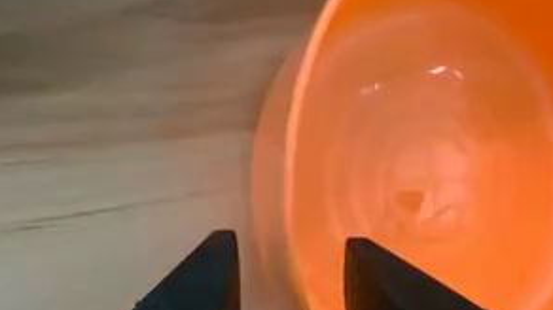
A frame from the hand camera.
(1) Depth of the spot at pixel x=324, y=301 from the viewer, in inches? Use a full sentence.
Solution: Along the camera's viewing axis, the spot at pixel x=324, y=301 is 5 inches out.
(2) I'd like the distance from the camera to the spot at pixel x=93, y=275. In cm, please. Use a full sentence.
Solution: Measured from the camera, the spot at pixel x=93, y=275 is 12 centimeters away.
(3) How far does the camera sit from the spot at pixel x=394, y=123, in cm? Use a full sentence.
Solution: Relative to the camera, the spot at pixel x=394, y=123 sits at a depth of 15 centimeters.
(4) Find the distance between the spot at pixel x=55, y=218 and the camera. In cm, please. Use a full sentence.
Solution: The range from the camera to the spot at pixel x=55, y=218 is 12 centimeters.
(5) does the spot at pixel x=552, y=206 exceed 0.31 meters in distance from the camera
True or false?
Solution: False
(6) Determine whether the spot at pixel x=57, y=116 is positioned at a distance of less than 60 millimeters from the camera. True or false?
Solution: False
